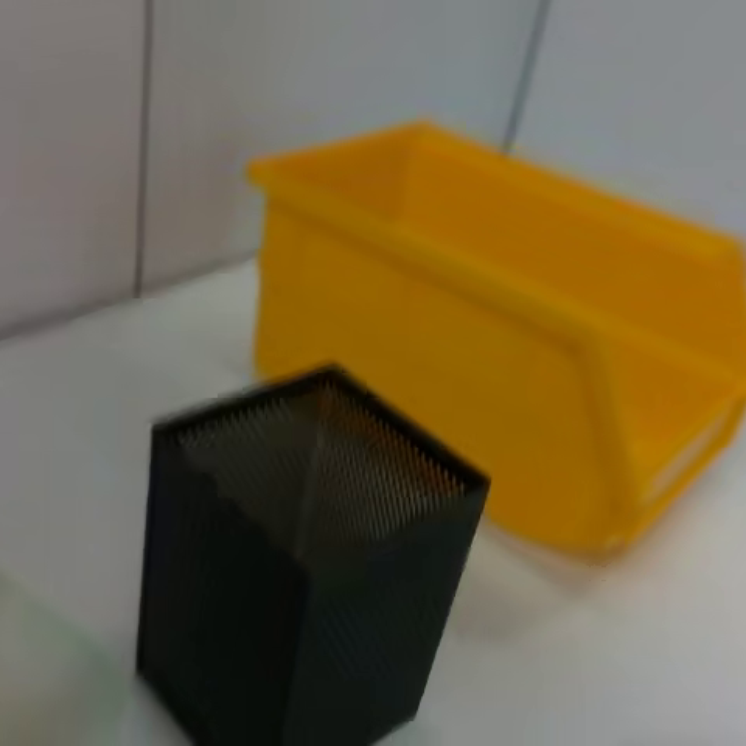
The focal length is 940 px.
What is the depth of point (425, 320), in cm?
40.4
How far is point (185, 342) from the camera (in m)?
0.521
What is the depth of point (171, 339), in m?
0.522
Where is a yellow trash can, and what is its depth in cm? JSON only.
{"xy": [504, 333], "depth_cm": 37.8}
